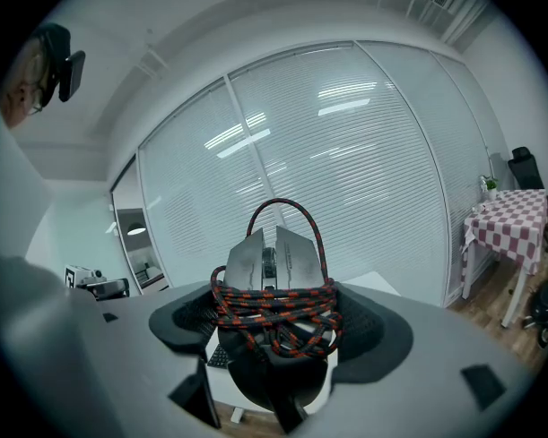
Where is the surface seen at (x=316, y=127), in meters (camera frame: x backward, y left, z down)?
(-0.711, -0.259, -0.557)

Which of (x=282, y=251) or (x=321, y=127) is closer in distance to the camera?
(x=282, y=251)

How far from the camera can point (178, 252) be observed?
94.7 centimetres

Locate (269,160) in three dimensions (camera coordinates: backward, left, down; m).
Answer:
(-0.774, 0.027, -0.351)

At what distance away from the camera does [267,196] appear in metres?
0.79

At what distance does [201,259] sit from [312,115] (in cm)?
124.1

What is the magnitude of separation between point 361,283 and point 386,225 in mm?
381

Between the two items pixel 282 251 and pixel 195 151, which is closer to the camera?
pixel 282 251

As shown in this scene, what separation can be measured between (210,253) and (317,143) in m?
1.01

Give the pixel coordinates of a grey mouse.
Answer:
(274, 263)

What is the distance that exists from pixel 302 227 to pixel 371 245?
452 mm

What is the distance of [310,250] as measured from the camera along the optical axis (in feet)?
0.33

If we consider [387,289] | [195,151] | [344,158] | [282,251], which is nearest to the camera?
[282,251]

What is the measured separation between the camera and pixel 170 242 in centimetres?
95.4

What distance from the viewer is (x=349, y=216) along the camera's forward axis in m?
0.73

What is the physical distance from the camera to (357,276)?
29.55 inches

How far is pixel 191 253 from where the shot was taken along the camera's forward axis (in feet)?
3.03

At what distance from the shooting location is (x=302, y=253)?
0.10m
